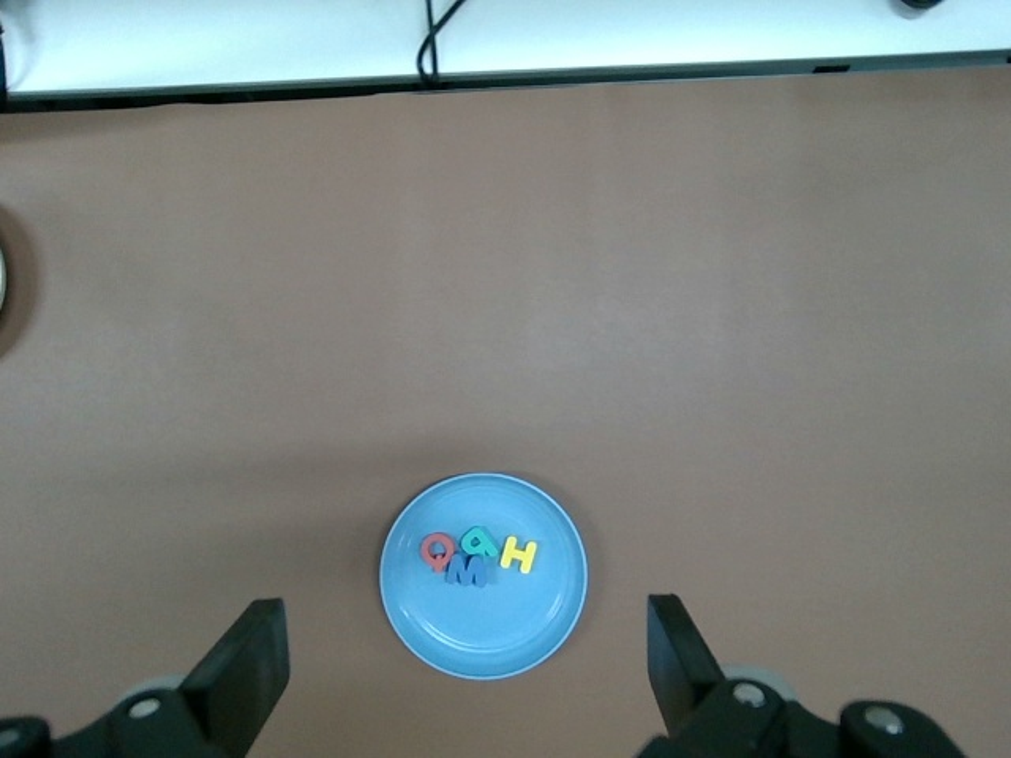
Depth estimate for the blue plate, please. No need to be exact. 60 centimeters
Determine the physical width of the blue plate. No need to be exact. 20 centimeters
